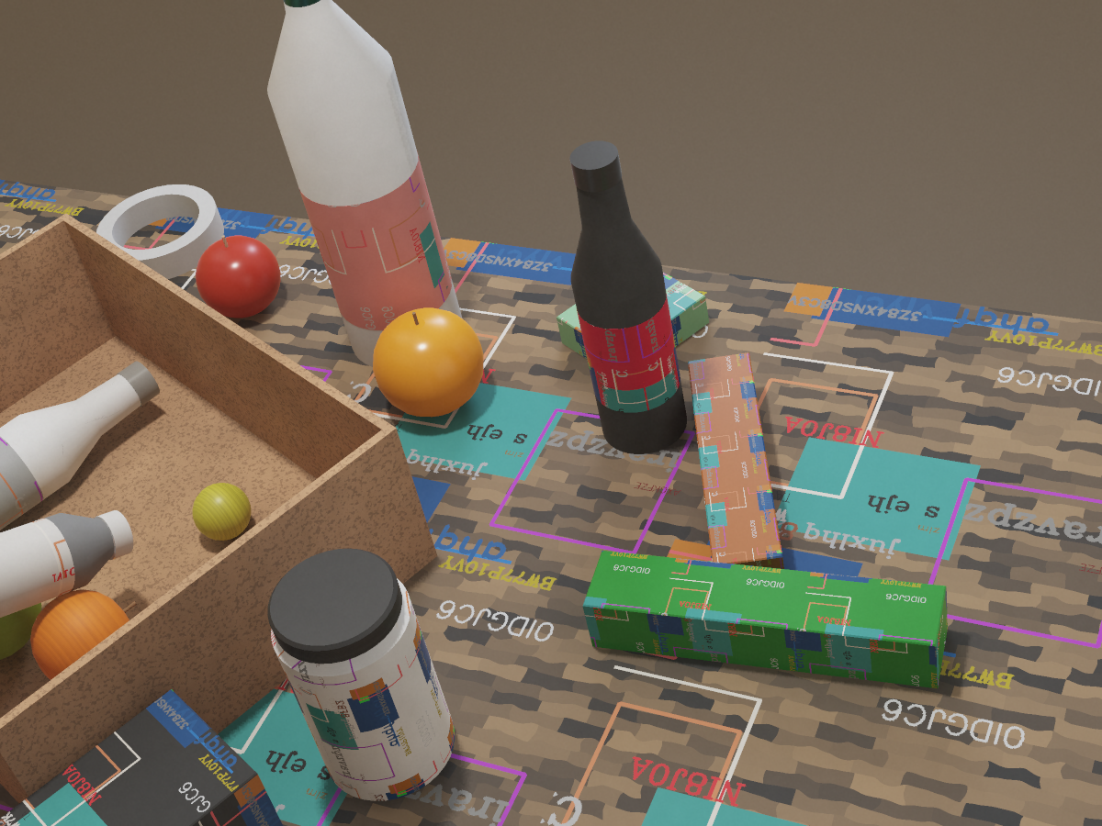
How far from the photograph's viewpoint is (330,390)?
3.696 ft

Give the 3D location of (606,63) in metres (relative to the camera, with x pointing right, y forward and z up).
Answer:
(0.104, 3.253, 0.651)

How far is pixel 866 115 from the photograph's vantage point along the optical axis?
117.78 inches

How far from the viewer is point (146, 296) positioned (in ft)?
4.216

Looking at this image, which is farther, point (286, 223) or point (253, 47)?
point (253, 47)

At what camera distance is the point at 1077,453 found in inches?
44.78

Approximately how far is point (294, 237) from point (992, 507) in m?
0.643

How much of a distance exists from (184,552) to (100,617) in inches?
4.76

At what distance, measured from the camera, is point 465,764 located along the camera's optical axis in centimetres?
104.1

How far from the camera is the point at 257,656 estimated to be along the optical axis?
3.567 feet

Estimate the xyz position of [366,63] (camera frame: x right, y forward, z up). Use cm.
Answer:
(-12.3, 116.6, 23.3)

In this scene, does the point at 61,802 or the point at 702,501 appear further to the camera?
the point at 702,501

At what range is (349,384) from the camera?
1315 millimetres

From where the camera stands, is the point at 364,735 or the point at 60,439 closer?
the point at 364,735

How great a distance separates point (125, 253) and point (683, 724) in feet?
1.806

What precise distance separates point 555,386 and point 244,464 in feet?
0.761

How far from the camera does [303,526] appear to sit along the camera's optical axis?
3.503 feet
